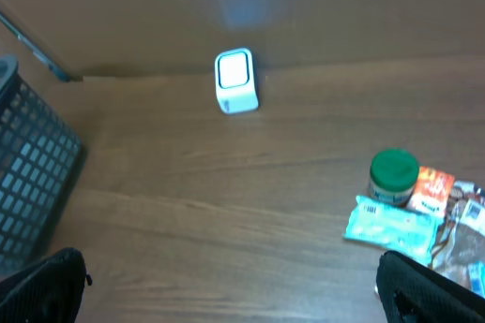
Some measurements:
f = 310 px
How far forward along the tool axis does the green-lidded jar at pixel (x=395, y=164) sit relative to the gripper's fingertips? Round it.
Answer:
33 centimetres
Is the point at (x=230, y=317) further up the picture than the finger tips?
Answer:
no
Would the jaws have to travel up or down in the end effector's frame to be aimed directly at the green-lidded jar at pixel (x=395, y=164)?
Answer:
down
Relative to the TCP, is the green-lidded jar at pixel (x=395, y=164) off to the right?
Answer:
yes
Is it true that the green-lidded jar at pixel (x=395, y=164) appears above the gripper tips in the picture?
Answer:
yes
